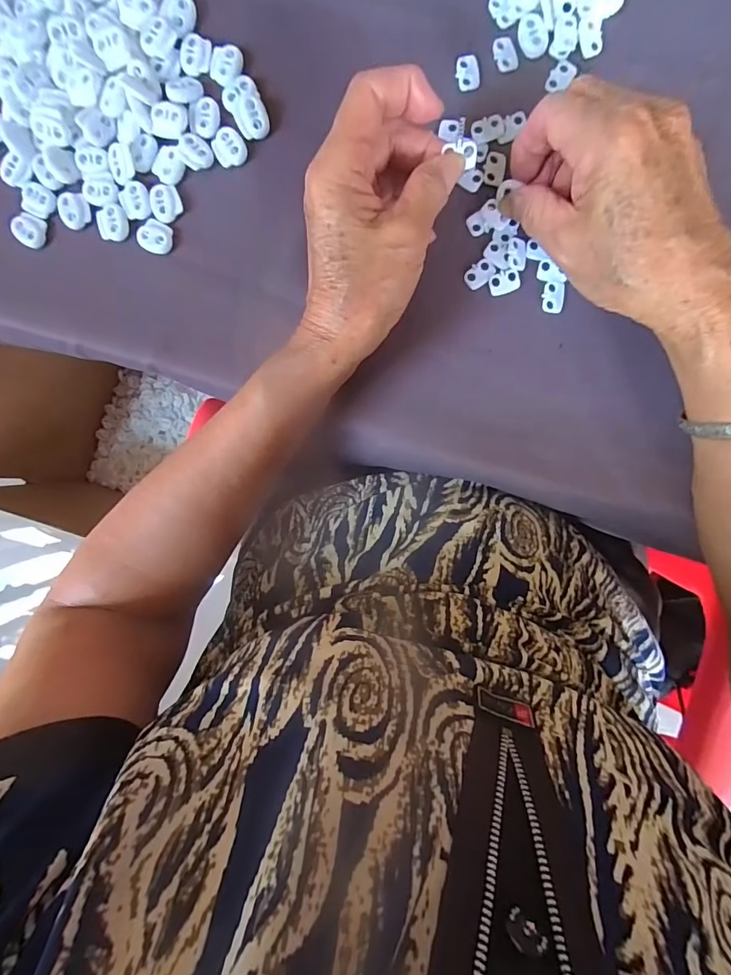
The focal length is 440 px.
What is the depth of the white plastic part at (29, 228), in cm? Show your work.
Edges: (10, 222), (46, 239)
Actual size: about 2.6 cm
Size in the image = sqrt((46 - 10)^2 + (239 - 222)^2) = 40 px
Distance = focal length * actual size / size in the image = 440 * 2.6 / 40 = 28.6 cm
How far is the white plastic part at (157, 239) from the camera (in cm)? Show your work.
Edges: (152, 218), (152, 254)
Actual size: about 2.3 cm
Size in the image = 254 - 218 = 36 px
Distance = focal length * actual size / size in the image = 440 * 2.3 / 36 = 28.1 cm
